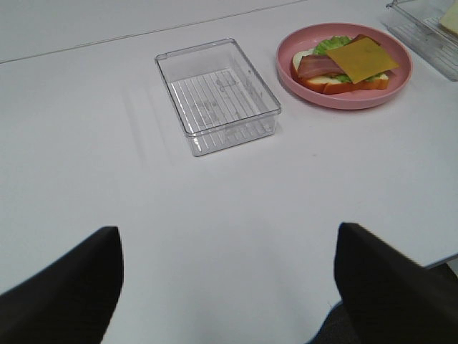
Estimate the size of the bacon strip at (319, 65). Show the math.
Real span: about 5.8 cm
Endpoints: (297, 68), (335, 63)
Apparent span = sqrt((335 - 297)^2 + (68 - 63)^2) = 38 px
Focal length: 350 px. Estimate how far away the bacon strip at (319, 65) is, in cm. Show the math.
Depth = focal length * real span / apparent span = 350 * 5.8 / 38 = 53.4 cm
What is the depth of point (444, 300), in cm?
7.3
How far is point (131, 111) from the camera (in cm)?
54.1
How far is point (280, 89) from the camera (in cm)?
56.6
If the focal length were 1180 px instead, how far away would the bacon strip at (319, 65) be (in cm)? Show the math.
Depth = focal length * real span / apparent span = 1180 * 5.8 / 38 = 180.1 cm
